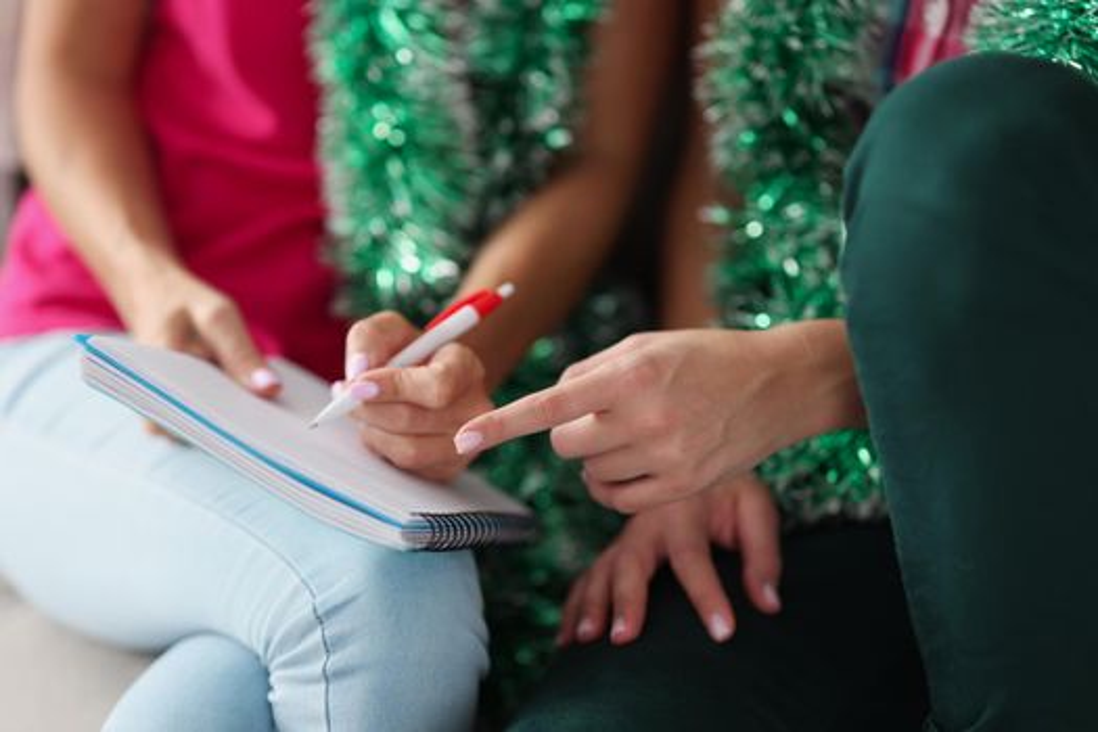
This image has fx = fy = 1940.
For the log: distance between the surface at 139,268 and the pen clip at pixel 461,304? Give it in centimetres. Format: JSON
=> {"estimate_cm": 22}
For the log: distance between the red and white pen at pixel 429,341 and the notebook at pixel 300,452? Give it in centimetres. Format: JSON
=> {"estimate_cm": 10}
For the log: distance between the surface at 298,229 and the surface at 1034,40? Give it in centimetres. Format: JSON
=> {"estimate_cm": 48}
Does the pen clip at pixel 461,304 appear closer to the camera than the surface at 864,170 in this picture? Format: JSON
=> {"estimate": false}
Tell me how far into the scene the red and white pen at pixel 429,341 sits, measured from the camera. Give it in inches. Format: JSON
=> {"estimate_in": 38}
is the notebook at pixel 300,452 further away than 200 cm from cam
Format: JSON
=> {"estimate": false}
